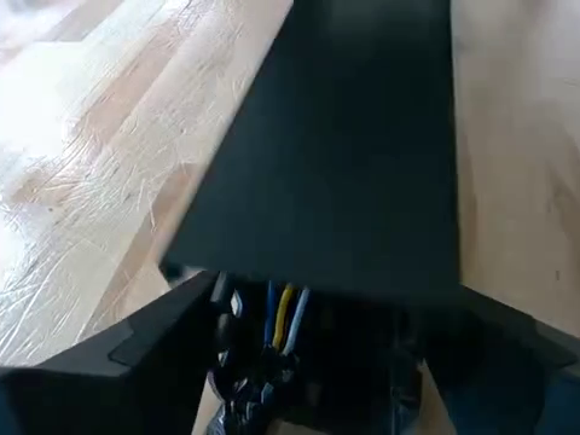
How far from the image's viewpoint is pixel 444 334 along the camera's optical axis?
8.8 cm

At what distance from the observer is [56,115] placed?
8.94 inches

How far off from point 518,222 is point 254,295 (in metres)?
0.11

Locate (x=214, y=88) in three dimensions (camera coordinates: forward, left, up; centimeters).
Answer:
(22.8, 4.5, 7.5)

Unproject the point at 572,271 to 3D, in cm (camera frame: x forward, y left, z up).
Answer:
(13.3, -9.5, -1.8)

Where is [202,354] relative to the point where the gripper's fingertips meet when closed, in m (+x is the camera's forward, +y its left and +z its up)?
(-0.021, 0.027, -0.012)

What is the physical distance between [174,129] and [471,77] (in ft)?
0.53

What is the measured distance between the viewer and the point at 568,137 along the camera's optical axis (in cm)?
17.5

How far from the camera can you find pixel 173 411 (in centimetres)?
7.3

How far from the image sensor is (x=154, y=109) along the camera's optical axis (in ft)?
0.72

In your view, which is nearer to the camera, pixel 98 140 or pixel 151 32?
pixel 98 140

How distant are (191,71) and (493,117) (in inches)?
6.84

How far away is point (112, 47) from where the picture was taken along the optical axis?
0.28 meters

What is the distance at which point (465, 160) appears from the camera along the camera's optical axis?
0.17 m

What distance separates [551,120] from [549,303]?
0.328 ft

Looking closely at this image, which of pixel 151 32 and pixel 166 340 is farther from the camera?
pixel 151 32

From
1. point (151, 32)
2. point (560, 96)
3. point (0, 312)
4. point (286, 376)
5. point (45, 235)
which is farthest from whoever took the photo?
point (151, 32)

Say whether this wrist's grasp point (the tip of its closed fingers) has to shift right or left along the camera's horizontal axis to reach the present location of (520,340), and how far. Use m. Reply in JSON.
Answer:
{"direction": "right", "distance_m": 0.032}

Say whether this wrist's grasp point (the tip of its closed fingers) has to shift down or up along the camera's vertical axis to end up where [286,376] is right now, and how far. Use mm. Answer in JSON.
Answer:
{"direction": "down", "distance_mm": 19}

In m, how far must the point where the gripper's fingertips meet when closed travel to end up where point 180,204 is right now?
0.08

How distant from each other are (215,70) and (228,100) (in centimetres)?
3.6

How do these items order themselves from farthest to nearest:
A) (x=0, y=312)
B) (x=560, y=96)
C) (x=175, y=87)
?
1. (x=175, y=87)
2. (x=560, y=96)
3. (x=0, y=312)

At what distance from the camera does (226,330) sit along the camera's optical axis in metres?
0.09

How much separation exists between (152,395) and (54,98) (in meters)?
0.24

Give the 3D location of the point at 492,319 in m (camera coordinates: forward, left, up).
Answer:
(0.075, -0.038, -0.019)

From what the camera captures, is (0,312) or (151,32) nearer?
(0,312)

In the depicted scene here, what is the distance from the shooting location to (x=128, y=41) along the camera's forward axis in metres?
0.28
